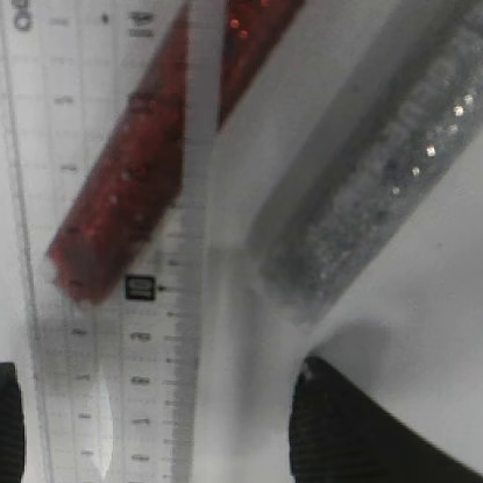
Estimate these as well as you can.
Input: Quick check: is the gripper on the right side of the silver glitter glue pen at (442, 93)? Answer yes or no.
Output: no
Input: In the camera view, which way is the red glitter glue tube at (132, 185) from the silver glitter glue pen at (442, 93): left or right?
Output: left
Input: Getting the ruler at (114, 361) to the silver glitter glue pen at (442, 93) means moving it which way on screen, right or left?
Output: right
